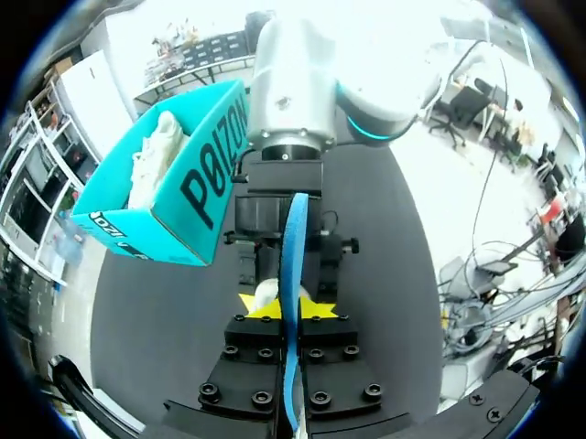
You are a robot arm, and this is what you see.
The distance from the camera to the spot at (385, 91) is 0.148 m.
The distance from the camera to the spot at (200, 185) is 0.249 m.
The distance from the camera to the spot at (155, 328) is 0.226 m.
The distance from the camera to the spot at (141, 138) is 0.358 m.
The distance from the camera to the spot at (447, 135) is 1.833 m.
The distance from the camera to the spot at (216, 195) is 0.300 m.
